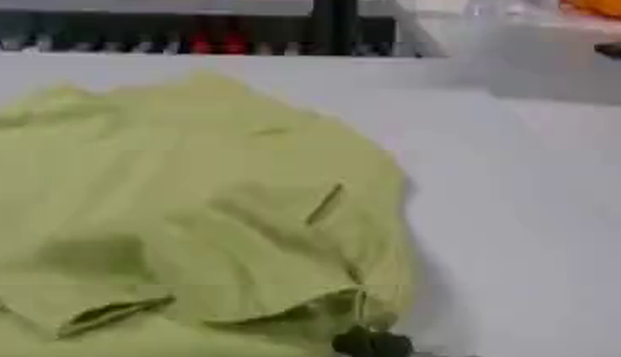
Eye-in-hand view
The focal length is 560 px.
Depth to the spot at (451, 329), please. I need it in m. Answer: Roughly 0.222 m.
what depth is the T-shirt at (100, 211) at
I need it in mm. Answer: 288 mm.
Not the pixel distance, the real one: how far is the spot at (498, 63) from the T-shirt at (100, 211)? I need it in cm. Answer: Close to 40.7 cm.
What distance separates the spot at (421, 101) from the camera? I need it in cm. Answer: Depth: 44.6 cm.
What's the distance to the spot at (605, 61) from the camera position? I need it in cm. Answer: That's 57.3 cm.
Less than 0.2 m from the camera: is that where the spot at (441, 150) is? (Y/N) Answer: N
